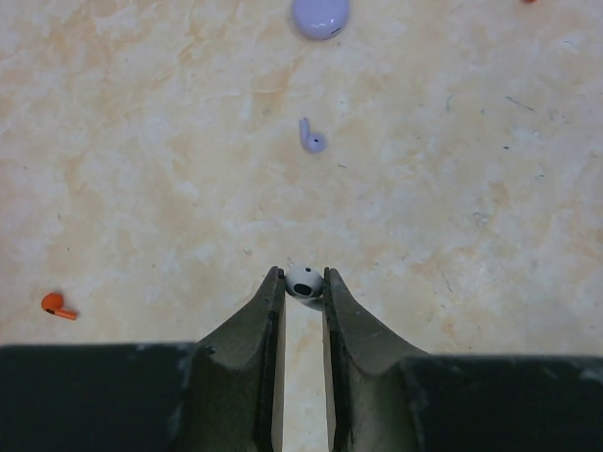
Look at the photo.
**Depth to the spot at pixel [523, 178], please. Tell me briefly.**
Seen from the camera, the spot at pixel [523, 178] lies at a depth of 29.9 cm.

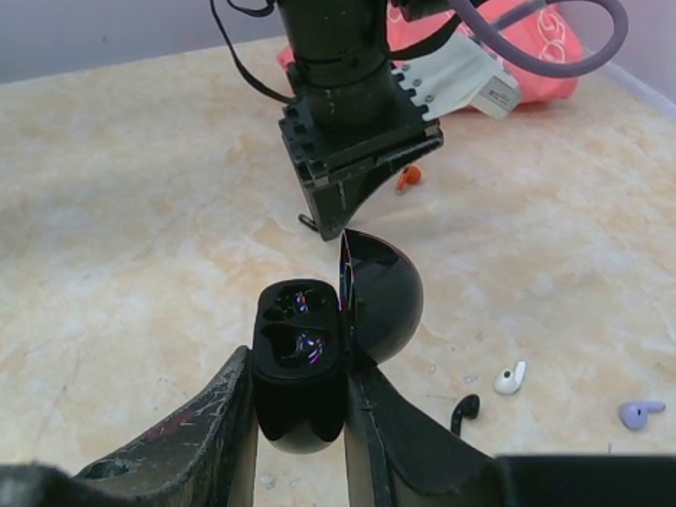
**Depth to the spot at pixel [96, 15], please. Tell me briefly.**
Seen from the camera, the spot at pixel [96, 15] lies at a depth of 65.7 cm.

